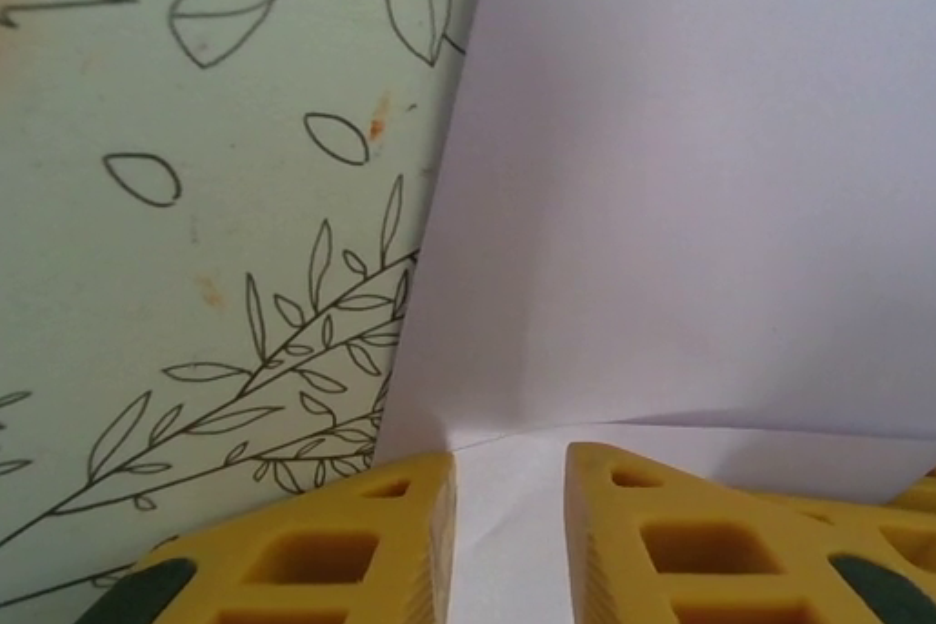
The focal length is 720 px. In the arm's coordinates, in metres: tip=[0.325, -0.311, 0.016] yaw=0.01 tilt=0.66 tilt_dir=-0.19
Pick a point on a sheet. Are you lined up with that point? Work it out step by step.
Sheet: at (738, 108)
Where the gripper would land if it went straight down: (492, 466)
Gap right in the picture ≈ 0.037 m
Gap up in the picture ≈ 0.042 m
Picture right, in the arm's axes = (cos(yaw), sin(yaw)) = (cos(0.01), sin(0.01)) = (1.000, 0.010)
Picture up, in the arm's axes = (-sin(yaw), cos(yaw)) = (-0.010, 1.000)
Move = gap right * picture right + gap up * picture up = 0.037 * (1.000, 0.010) + 0.042 * (-0.010, 1.000) = (0.037, 0.042) m
Target = tip + move = (0.325, -0.311) + (0.037, 0.042) = (0.362, -0.269) m
Distance to move = sqrt(0.037^2 + 0.042^2) = 0.056 m
Lined up (within 0.02 m)? 0.056 >= 0.02, so no
